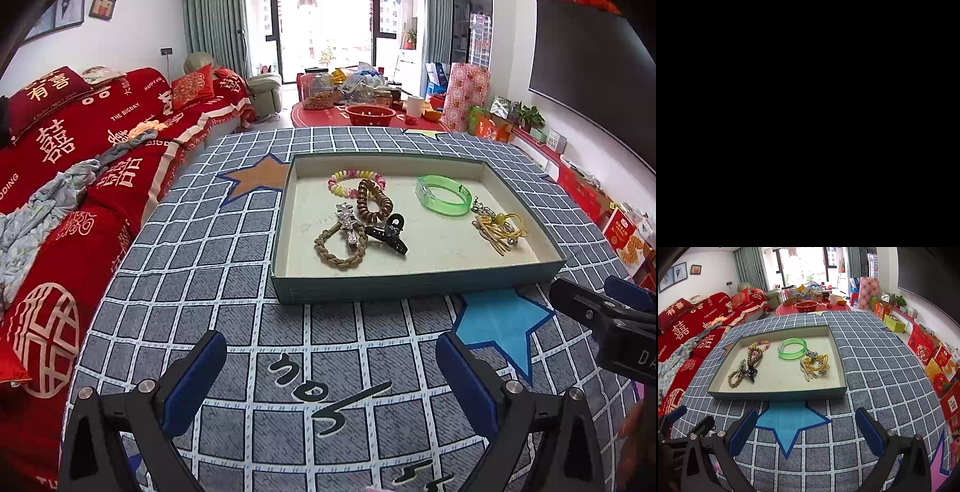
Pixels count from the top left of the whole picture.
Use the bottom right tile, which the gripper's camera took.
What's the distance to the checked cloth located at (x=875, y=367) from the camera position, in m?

0.223 metres

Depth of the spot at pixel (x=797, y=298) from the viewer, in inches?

43.4 inches

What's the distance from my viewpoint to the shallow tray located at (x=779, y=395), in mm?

178 millimetres

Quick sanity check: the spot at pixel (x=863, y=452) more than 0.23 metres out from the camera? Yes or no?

no

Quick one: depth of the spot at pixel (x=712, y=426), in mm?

112 millimetres

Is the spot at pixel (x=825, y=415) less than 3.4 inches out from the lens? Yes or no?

no

